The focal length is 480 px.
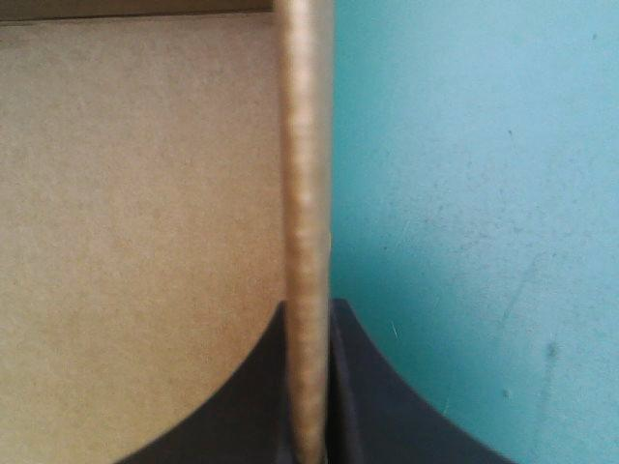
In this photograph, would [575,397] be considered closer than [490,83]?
Yes

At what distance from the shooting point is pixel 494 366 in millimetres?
303

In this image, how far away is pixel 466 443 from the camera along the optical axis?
0.212 ft

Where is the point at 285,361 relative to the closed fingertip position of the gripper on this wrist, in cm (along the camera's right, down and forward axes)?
(-0.6, -0.4, -3.3)

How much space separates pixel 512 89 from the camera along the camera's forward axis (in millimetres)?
344

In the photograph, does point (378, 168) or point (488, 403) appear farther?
point (378, 168)

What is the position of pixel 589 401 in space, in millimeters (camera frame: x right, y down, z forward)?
(165, 113, 282)

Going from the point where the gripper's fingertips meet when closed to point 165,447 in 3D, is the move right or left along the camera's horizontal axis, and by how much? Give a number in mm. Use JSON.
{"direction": "left", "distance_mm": 20}

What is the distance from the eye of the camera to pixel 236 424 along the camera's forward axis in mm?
68

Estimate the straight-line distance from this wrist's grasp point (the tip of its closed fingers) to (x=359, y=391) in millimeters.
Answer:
44

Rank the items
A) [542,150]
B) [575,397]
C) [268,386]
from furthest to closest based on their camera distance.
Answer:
[542,150]
[575,397]
[268,386]

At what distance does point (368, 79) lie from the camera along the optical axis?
1.251ft

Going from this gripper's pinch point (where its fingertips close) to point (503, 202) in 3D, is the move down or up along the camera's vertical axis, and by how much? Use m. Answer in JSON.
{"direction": "up", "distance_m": 0.037}

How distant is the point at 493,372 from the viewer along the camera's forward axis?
30.2cm

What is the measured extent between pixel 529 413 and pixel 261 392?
271 mm

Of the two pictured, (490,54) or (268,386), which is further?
(490,54)

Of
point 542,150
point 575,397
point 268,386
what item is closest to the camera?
point 268,386

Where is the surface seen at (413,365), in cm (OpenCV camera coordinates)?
(6.9, 10.3, 31.8)

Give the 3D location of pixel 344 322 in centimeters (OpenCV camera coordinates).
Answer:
(0.8, 2.5, 10.6)

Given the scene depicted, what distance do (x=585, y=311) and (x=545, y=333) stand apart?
27 millimetres

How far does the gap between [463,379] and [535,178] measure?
0.462 feet

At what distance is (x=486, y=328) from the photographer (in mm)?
309

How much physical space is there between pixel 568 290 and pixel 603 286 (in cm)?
1.9

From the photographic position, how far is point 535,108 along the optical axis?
33.5cm

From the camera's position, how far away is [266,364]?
0.288 feet

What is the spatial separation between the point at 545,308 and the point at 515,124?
0.417 ft

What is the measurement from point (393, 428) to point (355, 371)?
0.058 feet
